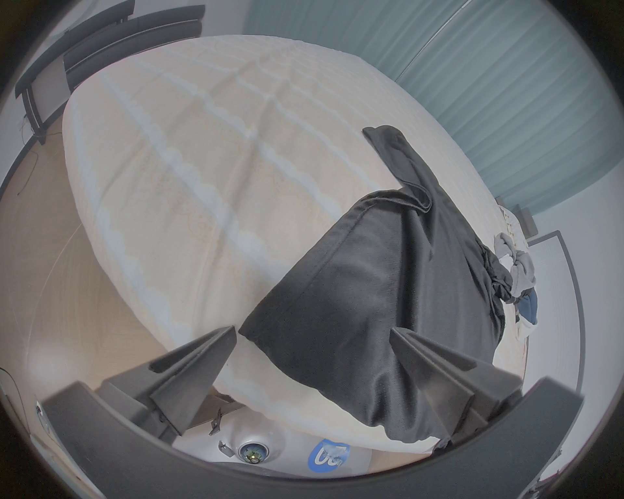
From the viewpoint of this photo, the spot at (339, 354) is four inches away.
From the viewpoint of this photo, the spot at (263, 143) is six inches away.
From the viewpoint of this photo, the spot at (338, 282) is five inches away.
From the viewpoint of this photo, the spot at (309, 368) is four inches away.
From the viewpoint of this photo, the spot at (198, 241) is four inches away.
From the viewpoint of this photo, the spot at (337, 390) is four inches away.
